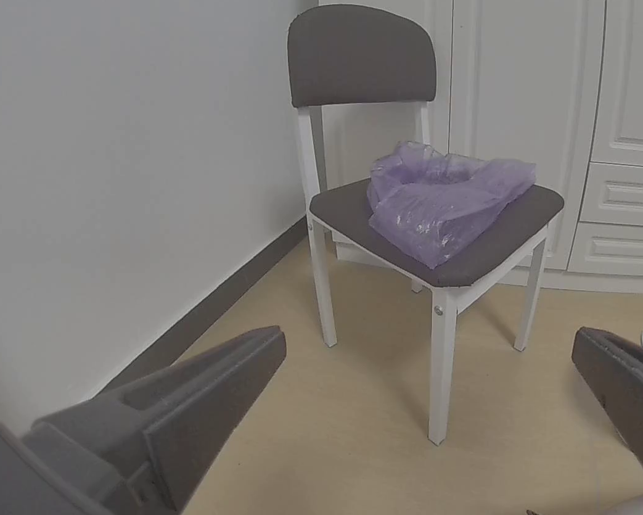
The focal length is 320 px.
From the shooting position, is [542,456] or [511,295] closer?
[542,456]

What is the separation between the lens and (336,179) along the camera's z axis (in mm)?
1033

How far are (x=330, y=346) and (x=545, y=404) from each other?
54.6cm

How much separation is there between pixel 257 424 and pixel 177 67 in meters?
0.84

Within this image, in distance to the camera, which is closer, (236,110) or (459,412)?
(459,412)

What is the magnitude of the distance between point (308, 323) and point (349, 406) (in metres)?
0.30

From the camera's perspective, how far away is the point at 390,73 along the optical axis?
0.60 meters

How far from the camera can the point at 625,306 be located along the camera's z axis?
71.5 centimetres

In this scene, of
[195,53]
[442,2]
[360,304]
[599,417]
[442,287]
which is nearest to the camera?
[442,287]

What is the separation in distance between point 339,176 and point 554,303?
80.1 cm

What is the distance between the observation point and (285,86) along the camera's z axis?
1.07 metres

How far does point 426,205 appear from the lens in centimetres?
37.8

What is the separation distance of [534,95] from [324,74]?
0.54 metres

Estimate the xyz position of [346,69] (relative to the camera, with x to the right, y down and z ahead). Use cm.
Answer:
(3.1, -35.8, 55.1)

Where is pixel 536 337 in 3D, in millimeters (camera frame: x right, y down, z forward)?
(557, 249, 745)

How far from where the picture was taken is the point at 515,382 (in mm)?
661

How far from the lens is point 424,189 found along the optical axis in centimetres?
41.8

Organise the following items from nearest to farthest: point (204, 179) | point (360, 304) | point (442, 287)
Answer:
1. point (442, 287)
2. point (204, 179)
3. point (360, 304)

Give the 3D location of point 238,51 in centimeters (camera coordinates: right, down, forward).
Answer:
(-28.6, -58.7, 85.1)

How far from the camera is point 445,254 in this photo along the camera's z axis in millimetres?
361

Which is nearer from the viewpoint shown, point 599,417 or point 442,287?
point 442,287

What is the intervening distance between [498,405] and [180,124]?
1.01 m

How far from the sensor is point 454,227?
1.159 ft
